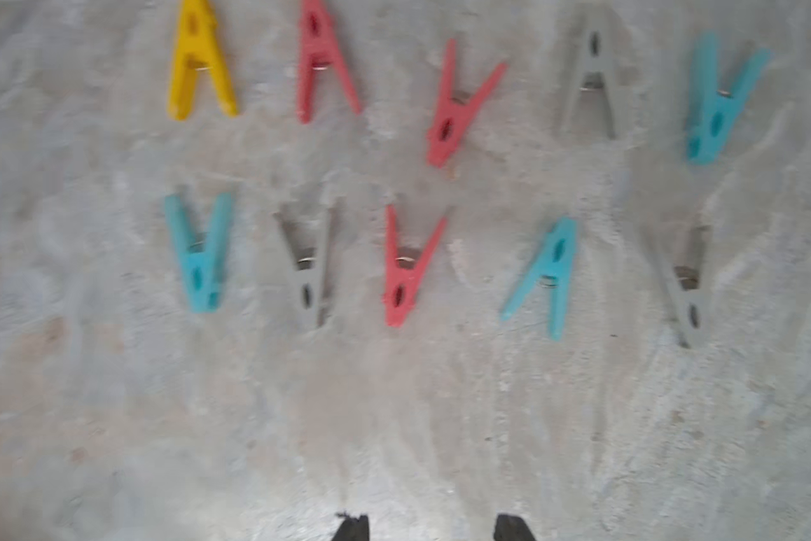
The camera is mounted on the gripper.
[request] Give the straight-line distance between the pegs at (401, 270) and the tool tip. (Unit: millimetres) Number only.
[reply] 128
